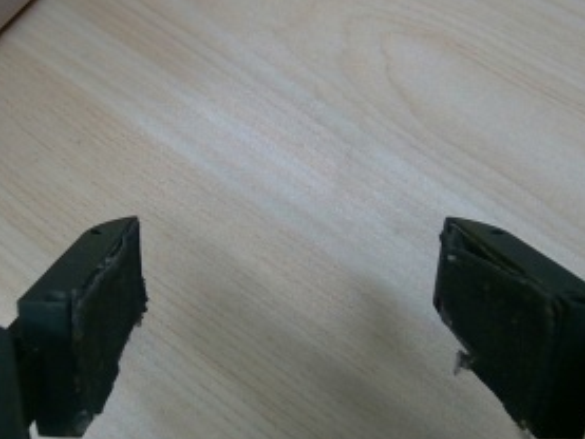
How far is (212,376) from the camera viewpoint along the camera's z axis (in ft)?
0.381

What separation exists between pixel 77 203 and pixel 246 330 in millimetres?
60

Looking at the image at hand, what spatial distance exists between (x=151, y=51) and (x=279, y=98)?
0.146ft

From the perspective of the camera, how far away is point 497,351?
0.081m

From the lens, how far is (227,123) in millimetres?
137

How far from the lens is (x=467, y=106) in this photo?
14.4 centimetres

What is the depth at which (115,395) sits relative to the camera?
11.3cm

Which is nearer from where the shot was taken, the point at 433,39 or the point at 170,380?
the point at 170,380

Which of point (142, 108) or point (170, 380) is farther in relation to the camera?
point (142, 108)

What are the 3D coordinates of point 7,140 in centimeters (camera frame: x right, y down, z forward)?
(-8.6, -2.4, 13.0)

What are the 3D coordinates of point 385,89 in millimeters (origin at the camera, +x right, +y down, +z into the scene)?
(28, -40, 144)

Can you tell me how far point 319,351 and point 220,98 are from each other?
80 millimetres

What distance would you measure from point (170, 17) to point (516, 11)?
11.3 cm

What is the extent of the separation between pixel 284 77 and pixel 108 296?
0.093 m

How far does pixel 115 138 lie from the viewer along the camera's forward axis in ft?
0.436

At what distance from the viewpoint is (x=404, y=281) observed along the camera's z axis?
12.7 centimetres

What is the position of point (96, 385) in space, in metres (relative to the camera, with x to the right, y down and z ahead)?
(-0.032, 0.027, 0.071)

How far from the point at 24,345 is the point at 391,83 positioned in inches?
4.84

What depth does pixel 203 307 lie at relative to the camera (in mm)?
121

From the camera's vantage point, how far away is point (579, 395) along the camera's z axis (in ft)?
0.236

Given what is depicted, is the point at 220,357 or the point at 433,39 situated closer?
the point at 220,357
